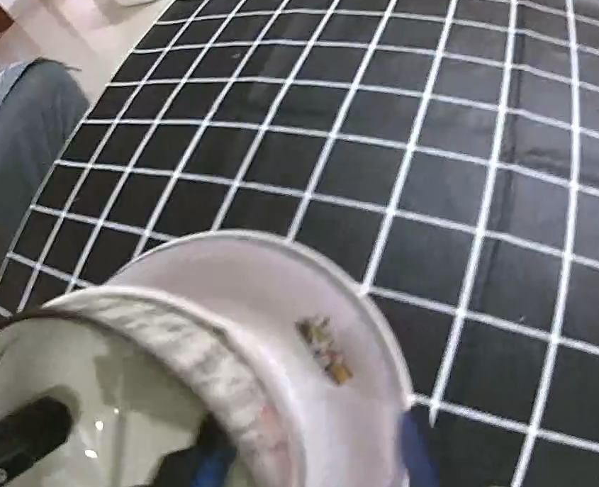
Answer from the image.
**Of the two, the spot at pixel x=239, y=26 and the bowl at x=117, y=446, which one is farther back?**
The spot at pixel x=239, y=26

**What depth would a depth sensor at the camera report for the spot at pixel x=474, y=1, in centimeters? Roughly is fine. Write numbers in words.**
Twenty-nine centimetres

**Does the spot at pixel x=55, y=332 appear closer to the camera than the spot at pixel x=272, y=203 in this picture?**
Yes

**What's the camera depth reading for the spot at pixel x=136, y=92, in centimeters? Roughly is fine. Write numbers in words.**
Thirty-five centimetres

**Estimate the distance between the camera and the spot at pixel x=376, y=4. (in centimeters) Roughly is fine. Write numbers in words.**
Thirty-one centimetres

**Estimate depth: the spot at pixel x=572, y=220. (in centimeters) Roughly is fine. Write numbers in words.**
Twenty centimetres

